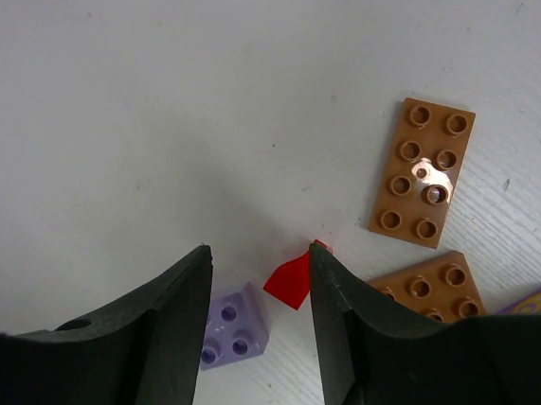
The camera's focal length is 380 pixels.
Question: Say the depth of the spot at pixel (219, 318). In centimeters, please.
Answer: Approximately 17.1 cm

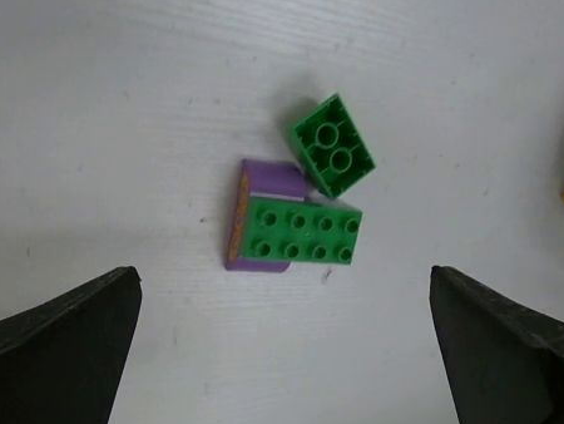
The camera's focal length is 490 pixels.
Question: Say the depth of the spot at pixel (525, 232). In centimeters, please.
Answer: Approximately 35.8 cm

